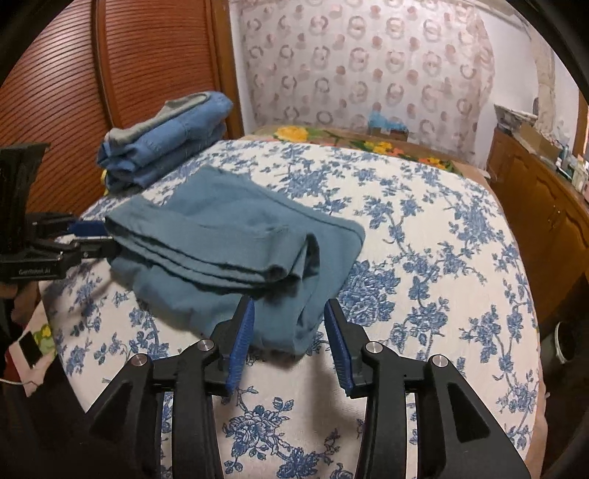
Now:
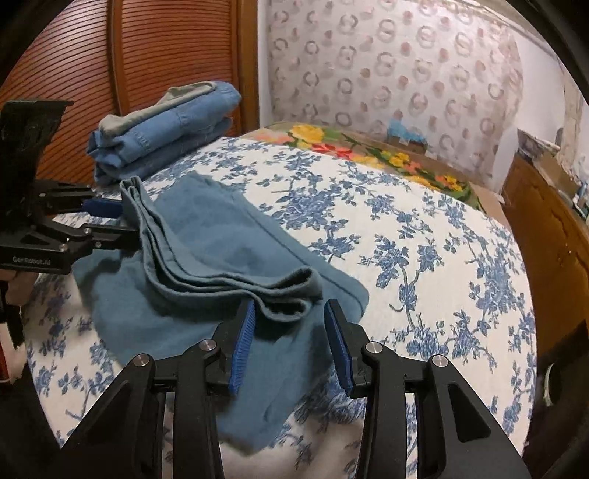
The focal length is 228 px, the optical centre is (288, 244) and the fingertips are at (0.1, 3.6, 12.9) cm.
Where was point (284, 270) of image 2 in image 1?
[294, 224]
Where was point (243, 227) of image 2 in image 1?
[256, 201]
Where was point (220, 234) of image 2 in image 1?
[239, 206]
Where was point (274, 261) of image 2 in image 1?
[285, 219]
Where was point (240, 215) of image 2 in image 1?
[252, 193]
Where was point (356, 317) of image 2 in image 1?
[357, 248]
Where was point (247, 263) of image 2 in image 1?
[266, 223]
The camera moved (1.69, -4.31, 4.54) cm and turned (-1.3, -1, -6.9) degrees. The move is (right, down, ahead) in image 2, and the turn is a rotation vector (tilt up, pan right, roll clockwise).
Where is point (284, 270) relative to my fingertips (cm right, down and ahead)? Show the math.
Same point in image 1: (294, 224)
Lens distortion: small
Without the rotation = (294, 224) rotated by (1.3, 1, 6.9) degrees = (301, 220)
Shift in y = 220 − 270 = -50 px
Pixels from centre = 220 − 244 = -24 px
Depth = (focal length × move down − pixels from centre × move ahead) / shift = (228 × (-4.31) − (-24) × 4.54) / (-50) = (-982.68 − (-108.96)) / (-50) = -873.72 / (-50) = 17.5 cm
Right of the camera = (x − centre x) × depth / focal length = (284 − 288) × 17.5 / 228 = -0.3 cm
Down from the camera = (y − centre y) × depth / focal length = (270 − 244) × 17.5 / 228 = 2.0 cm
Offset = (right, down, depth) − fingertips = (-0.3, 2.0, 17.5) − (0.1, 3.6, 12.9) = (-0.4, -1.6, 4.6) cm
Is that point where the fingertips would close? no
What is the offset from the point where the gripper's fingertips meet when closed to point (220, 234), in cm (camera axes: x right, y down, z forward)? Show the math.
Same point in image 1: (239, 206)
Lens distortion: small
Without the rotation = (239, 206) rotated by (1.3, 1, 6.9) degrees = (248, 195)
Shift in y = 195 − 234 = -39 px
Pixels from centre = 195 − 244 = -49 px
Depth = (focal length × move down − pixels from centre × move ahead) / shift = (228 × (-4.31) − (-49) × 4.54) / (-39) = (-982.68 − (-222.46)) / (-39) = -760.22 / (-39) = 19.5 cm
Right of the camera ≈ -6.0 cm
Down from the camera ≈ -0.9 cm
Offset = (right, down, depth) − fingertips = (-6.0, -0.9, 19.5) − (0.1, 3.6, 12.9) = (-6.1, -4.5, 6.6) cm
Is that point where the fingertips would close? no
